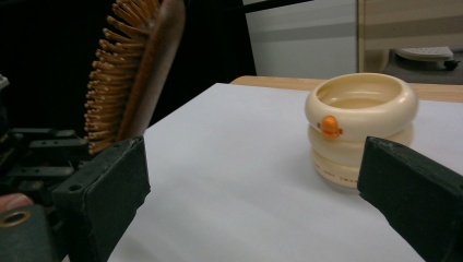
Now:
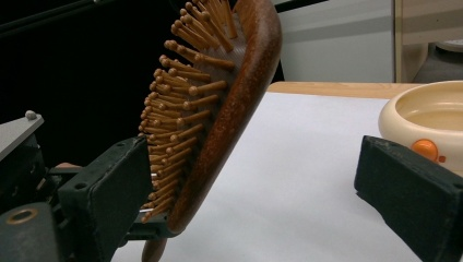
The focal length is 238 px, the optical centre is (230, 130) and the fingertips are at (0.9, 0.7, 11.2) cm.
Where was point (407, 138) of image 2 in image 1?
[319, 116]
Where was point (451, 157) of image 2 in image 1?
[349, 130]
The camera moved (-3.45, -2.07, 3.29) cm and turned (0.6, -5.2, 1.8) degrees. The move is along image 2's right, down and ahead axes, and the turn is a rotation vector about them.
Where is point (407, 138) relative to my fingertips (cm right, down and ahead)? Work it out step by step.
Match in image 1: (319, 116)
Lens distortion: small
Without the rotation = (319, 116) rotated by (-0.6, 5.2, -1.8) degrees = (344, 115)
Disparity in x = 344 - 407 = -63 px
Pixels from centre = 344 - 230 = 114 px
Depth = (focal length × move right - pixels from centre × move ahead) / disparity = (238 × (-3.45) - 114 × 3.29) / (-63) = (-821.1 - 375.06) / (-63) = -1196.16 / (-63) = 19.0 cm
Right of the camera ≈ 14.3 cm
Down from the camera ≈ 0.6 cm
From the fingertips = (right, down, depth) - fingertips = (14.3, 0.6, 19.0) - (0.9, 0.7, 11.2) = (13.4, -0.1, 7.8) cm
Between the fingers? no
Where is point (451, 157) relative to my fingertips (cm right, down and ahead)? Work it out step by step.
Match in image 1: (349, 130)
Lens distortion: small
Without the rotation = (349, 130) rotated by (-0.6, 5.2, -1.8) degrees = (377, 128)
Disparity in x = 377 - 451 = -74 px
Pixels from centre = 377 - 230 = 147 px
Depth = (focal length × move right - pixels from centre × move ahead) / disparity = (238 × (-3.45) - 147 × 3.29) / (-74) = (-821.1 - 483.63) / (-74) = -1304.73 / (-74) = 17.6 cm
Right of the camera ≈ 16.5 cm
Down from the camera ≈ 2.0 cm
From the fingertips = (right, down, depth) - fingertips = (16.5, 2.0, 17.6) - (0.9, 0.7, 11.2) = (15.6, 1.3, 6.4) cm
Between the fingers? no
